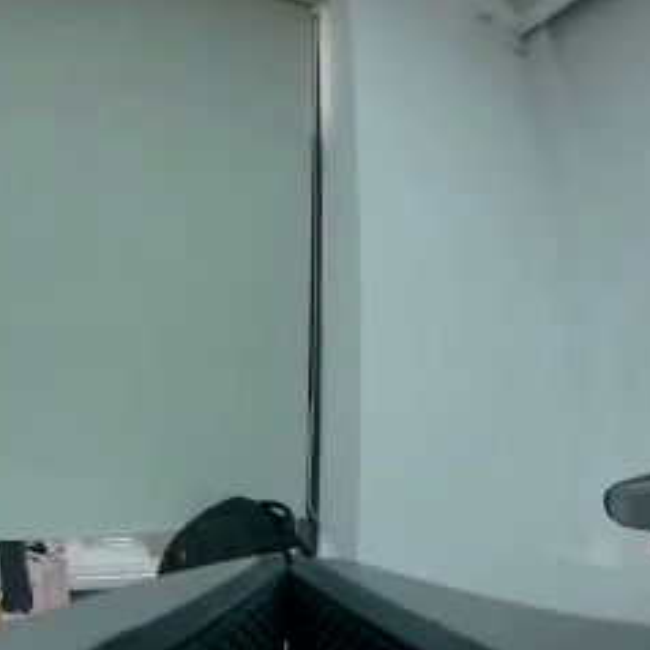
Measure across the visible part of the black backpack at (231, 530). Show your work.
Actual span ~ 32.3 cm
Endpoints: (170, 541), (294, 519)
Apparent span = sqrt((294 - 170)**2 + (541 - 519)**2) = 126 px
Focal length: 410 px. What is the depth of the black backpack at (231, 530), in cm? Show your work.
Depth = focal length * actual span / apparent span = 410 * 32.3 / 126 = 105.1 cm
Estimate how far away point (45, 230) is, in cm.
100.4
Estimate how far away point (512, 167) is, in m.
1.364
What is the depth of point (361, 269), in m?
1.100
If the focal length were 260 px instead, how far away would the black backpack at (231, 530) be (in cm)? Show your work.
Depth = focal length * actual span / apparent span = 260 * 32.3 / 126 = 66.7 cm
